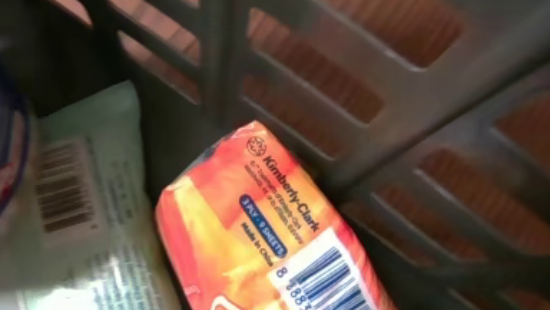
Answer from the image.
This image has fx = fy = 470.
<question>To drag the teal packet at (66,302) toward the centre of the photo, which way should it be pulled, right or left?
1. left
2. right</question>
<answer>2.</answer>
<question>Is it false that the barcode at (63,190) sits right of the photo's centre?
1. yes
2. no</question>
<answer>1.</answer>
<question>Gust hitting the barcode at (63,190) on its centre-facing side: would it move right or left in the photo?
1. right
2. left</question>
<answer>2.</answer>
